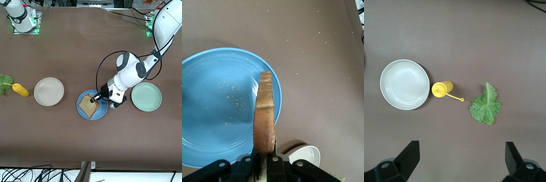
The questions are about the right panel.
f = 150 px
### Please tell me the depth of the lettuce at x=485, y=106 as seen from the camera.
22.7 in.

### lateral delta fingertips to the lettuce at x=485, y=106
2.5 in right.

